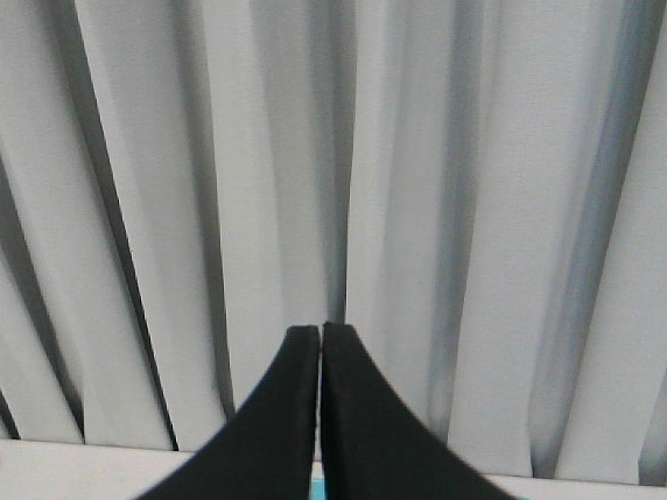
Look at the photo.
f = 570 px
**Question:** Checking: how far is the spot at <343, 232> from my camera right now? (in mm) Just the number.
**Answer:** 562

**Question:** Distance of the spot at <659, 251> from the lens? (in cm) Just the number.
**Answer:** 49.8

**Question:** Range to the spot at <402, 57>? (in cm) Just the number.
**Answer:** 44.1

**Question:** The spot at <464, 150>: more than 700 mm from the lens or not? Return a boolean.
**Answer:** False

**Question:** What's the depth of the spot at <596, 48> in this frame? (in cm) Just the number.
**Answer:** 43.1

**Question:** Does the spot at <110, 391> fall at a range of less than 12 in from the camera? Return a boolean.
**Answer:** False

